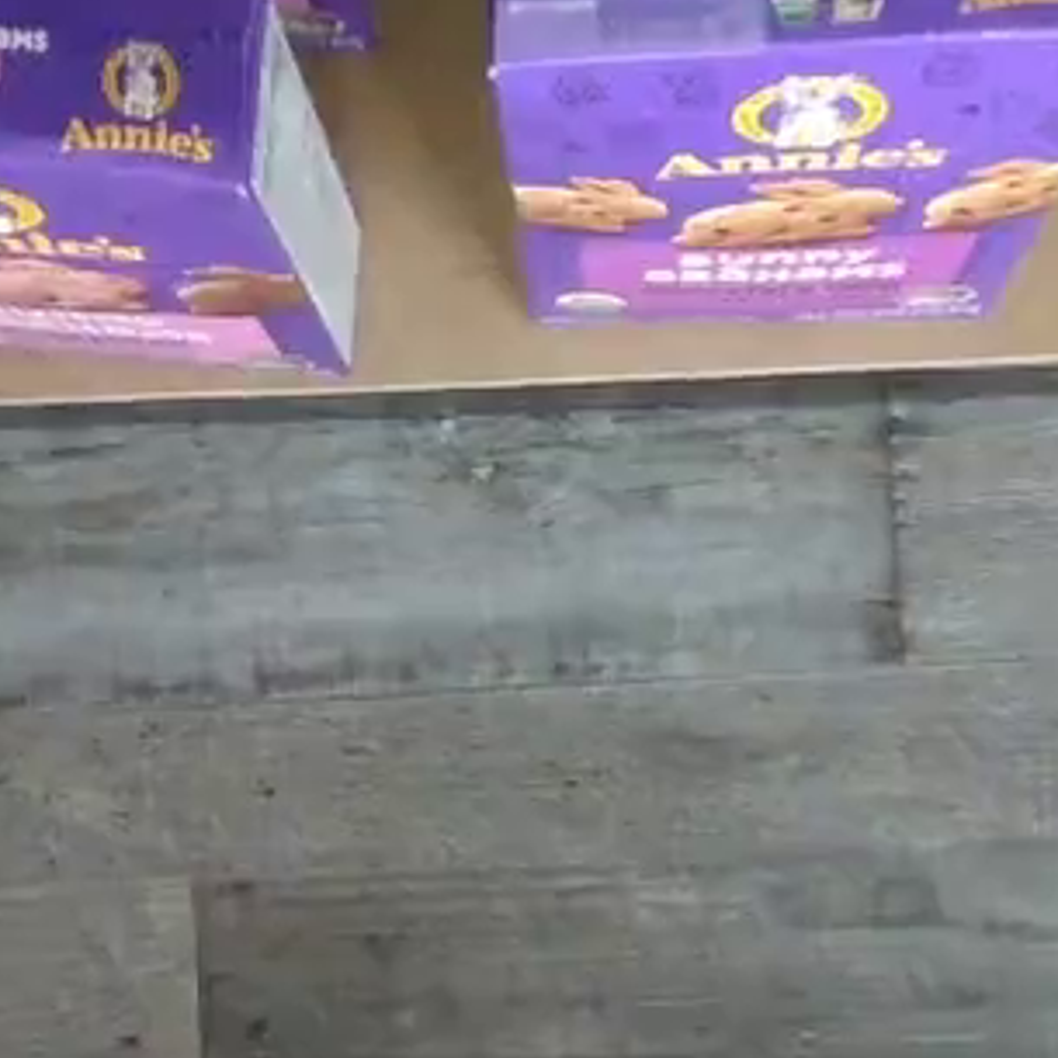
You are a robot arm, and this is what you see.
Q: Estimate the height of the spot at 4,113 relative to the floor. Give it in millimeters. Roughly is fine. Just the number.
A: 274
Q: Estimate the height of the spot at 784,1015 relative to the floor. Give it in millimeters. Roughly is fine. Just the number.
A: 0
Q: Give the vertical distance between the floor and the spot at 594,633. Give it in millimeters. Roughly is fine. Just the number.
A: 0
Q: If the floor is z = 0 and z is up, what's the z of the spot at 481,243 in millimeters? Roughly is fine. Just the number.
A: 71
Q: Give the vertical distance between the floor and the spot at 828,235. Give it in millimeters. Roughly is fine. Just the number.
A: 156
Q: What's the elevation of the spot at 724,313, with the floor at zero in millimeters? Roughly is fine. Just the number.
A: 85
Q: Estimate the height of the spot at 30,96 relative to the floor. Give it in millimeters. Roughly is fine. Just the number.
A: 274
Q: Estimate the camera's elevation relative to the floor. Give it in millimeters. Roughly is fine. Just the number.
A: 692
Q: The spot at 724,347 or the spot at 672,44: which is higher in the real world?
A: spot at 672,44
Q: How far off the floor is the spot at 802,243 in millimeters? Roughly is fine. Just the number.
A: 150
